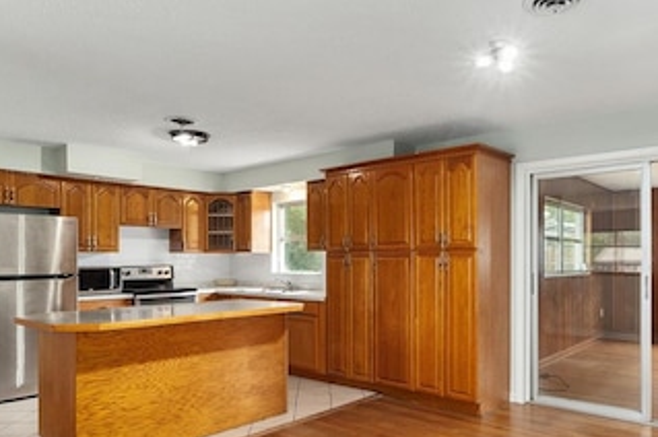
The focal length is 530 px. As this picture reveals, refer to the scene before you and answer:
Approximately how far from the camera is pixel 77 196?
587 centimetres

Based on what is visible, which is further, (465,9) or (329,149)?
(329,149)

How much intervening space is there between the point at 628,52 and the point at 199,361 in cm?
334

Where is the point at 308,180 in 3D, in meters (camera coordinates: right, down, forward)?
(-0.19, -0.40, 5.97)

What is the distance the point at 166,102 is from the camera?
4.04 metres

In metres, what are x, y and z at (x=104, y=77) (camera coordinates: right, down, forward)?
(-1.39, -0.87, 3.54)

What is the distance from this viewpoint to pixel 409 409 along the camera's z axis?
4.36 metres

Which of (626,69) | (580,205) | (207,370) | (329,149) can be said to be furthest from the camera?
(329,149)

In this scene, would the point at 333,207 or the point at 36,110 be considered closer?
the point at 36,110

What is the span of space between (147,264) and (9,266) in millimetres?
1753

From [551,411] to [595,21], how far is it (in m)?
3.09

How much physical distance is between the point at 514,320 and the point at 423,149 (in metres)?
1.91

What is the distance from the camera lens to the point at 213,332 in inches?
153

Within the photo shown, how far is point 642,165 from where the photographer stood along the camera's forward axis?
3.93m

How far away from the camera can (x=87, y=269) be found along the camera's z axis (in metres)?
5.95

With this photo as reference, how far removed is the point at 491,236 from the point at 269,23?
258cm

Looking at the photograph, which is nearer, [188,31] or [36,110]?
[188,31]

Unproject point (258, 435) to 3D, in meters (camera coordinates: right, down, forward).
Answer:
(-0.48, 1.57, 3.73)

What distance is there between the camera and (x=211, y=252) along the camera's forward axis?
7.10 meters

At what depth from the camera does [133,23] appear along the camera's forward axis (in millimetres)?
2740

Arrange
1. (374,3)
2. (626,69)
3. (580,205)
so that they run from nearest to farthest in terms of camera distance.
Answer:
(374,3) < (626,69) < (580,205)

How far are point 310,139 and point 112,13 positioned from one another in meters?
2.70

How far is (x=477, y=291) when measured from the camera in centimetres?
415
